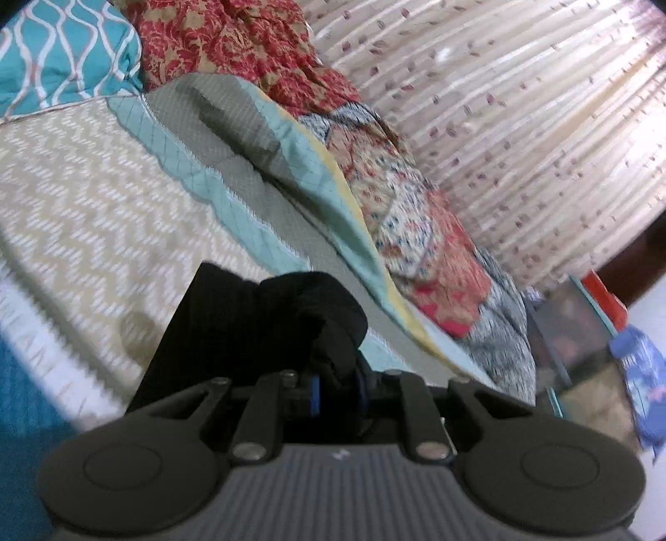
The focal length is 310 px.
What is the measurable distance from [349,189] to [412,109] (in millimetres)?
693

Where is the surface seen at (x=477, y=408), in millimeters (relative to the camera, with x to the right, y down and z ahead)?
(37, 33, 75)

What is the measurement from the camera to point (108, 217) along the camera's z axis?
266 mm

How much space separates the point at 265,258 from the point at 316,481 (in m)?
0.416

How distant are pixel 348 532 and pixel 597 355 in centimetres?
139.3

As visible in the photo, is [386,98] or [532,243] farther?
[532,243]

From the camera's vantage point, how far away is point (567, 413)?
86.2cm

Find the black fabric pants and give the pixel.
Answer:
[250, 329]

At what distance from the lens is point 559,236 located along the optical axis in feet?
4.091

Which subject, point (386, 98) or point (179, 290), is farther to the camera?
point (386, 98)

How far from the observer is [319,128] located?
0.677 meters

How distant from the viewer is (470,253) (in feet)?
2.833

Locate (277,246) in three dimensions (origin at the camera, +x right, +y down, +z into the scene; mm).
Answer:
(-102, -67, 486)

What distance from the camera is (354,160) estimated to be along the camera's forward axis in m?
0.696

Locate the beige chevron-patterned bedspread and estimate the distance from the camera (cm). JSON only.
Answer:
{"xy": [83, 200], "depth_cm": 24.6}

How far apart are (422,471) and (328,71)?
987 millimetres

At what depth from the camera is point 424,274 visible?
692 millimetres

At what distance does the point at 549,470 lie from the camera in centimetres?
4.5
